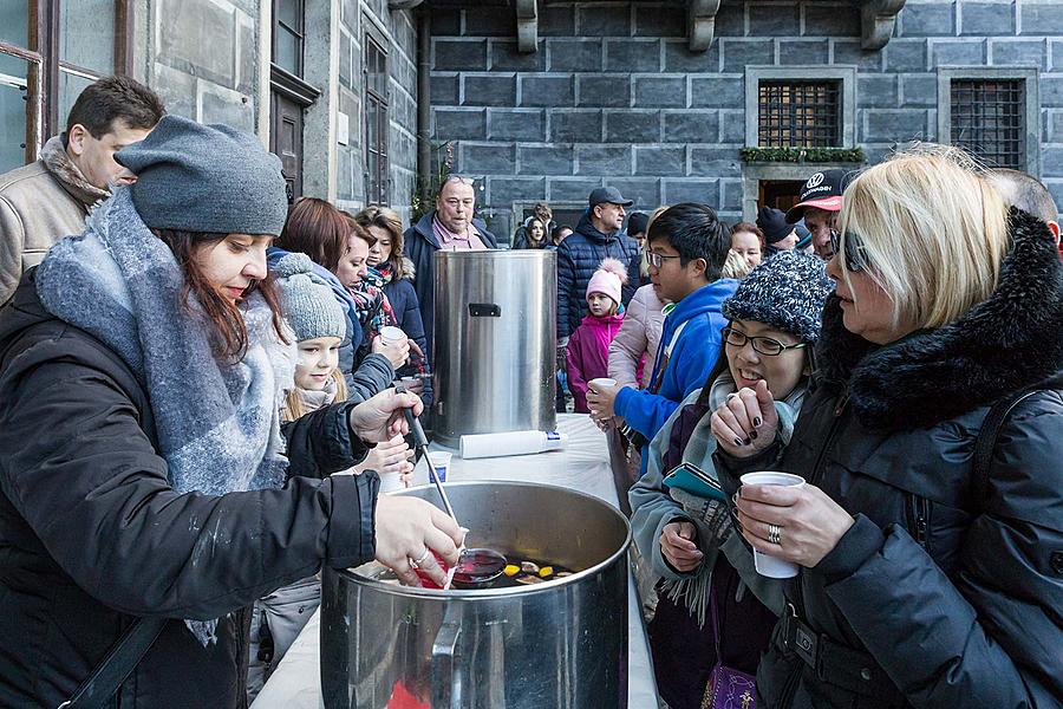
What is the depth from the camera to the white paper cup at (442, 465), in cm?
234.8
